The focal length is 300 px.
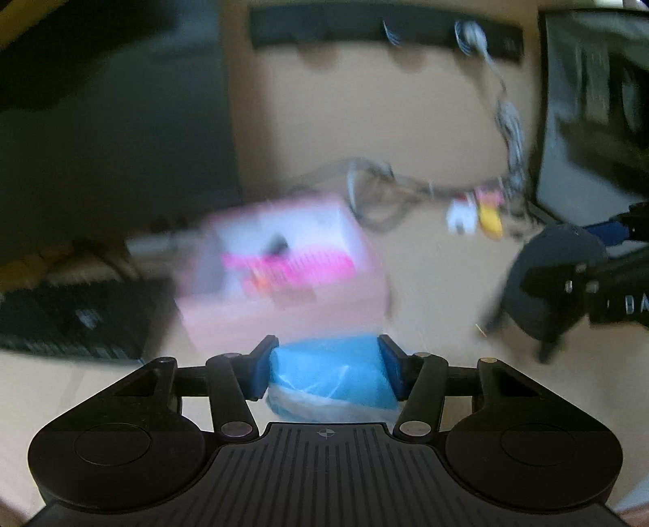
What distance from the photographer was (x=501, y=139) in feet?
1.602

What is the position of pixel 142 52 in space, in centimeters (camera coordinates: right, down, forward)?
(-23.2, -26.8, 25.4)

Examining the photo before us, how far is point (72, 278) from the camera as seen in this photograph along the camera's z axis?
39.7 cm

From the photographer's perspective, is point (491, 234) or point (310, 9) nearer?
point (310, 9)

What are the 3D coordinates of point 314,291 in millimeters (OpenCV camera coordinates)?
(-10, 23, 261)

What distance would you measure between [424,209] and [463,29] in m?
0.341

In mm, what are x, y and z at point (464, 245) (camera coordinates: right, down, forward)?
(205, -28, 416)

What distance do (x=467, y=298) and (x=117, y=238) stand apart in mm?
580

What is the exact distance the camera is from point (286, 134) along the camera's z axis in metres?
0.462

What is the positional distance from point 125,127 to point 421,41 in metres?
0.465

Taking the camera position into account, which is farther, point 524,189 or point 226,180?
point 524,189

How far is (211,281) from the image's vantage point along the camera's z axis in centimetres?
34.7

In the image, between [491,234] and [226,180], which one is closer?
[226,180]

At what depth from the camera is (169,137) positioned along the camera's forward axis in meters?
0.317

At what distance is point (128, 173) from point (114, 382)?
0.262 metres

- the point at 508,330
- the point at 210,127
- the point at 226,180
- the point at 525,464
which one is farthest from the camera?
the point at 226,180

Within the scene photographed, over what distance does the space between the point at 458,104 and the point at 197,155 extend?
44.2cm

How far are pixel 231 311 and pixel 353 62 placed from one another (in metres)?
0.416

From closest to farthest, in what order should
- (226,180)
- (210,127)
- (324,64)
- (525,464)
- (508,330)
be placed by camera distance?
(525,464), (508,330), (210,127), (226,180), (324,64)

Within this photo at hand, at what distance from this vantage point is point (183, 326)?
0.315 metres

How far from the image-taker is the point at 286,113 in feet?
1.454

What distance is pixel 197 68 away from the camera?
0.283 meters

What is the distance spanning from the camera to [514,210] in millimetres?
498
